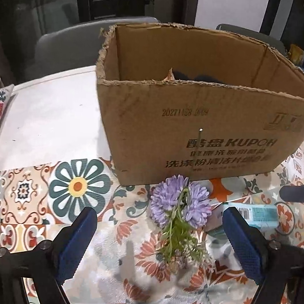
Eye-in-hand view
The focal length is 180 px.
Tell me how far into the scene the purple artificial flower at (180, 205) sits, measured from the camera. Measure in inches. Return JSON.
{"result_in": 6.3}
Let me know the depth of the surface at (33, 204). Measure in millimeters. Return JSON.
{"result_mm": 197}
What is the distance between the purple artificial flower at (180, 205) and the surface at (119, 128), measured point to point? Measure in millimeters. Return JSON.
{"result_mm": 93}
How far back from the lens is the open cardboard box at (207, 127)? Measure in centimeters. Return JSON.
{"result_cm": 13.2}
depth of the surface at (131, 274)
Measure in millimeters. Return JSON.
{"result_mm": 157}
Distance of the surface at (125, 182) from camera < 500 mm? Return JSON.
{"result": true}
